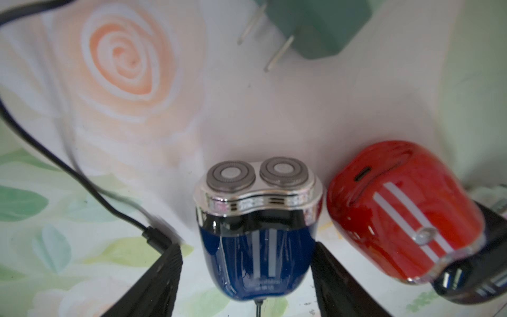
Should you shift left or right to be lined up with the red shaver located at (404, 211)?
The answer is right.

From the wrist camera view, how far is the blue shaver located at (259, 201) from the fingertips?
My estimate: 42 mm.

